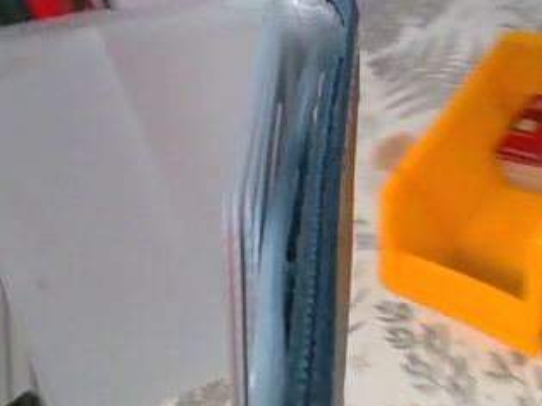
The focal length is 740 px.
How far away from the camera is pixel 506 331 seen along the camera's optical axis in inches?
15.70

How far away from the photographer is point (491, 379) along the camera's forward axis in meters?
0.420

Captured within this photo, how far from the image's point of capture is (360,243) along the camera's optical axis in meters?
0.550

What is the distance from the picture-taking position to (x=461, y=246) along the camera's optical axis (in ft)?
1.605

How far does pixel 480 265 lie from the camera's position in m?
0.473

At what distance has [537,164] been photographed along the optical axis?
462 millimetres

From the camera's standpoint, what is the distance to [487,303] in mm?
406

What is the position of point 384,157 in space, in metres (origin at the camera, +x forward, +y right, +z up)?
(0.597, 0.092, 0.036)

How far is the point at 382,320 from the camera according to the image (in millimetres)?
491

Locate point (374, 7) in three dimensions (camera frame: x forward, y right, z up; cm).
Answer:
(79.4, 11.1, 20.8)

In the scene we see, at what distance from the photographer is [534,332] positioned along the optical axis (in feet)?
1.246
